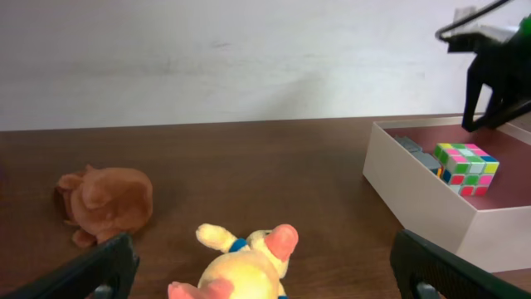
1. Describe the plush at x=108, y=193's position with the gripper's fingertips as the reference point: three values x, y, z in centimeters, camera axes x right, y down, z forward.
[-17.1, 1.4, 19.5]
